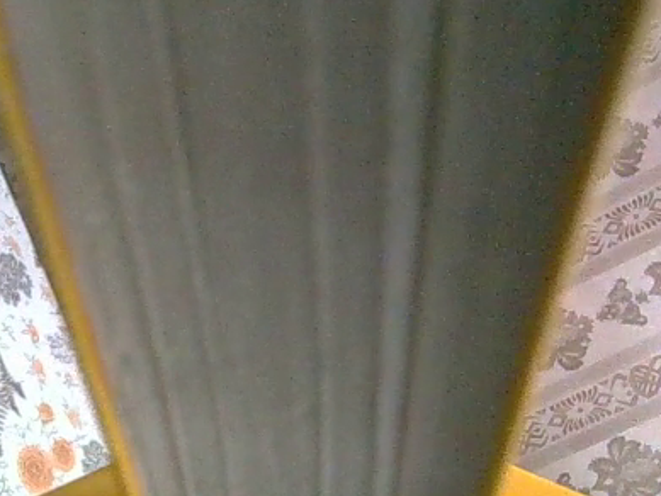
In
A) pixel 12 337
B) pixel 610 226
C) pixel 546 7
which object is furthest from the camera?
pixel 610 226

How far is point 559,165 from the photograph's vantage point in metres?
0.05

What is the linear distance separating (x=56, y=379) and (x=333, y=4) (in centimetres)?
64.0

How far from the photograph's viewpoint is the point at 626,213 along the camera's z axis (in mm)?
657

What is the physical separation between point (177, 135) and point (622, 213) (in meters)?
0.68

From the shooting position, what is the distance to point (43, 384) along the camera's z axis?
0.59m

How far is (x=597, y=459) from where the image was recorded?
66.3 centimetres

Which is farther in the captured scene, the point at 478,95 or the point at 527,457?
the point at 527,457

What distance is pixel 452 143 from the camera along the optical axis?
4.6cm

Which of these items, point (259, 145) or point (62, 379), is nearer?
point (259, 145)

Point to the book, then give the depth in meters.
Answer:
(320, 208), 0.048 meters

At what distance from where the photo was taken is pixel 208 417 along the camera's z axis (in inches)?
2.17

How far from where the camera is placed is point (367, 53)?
0.04m

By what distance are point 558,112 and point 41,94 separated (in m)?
0.04

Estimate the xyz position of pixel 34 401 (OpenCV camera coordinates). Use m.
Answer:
(-0.257, 0.133, 0.565)

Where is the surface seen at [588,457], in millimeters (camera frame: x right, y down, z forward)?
(248, 201, 664)

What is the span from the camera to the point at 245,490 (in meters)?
0.06

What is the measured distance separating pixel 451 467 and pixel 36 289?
661 millimetres
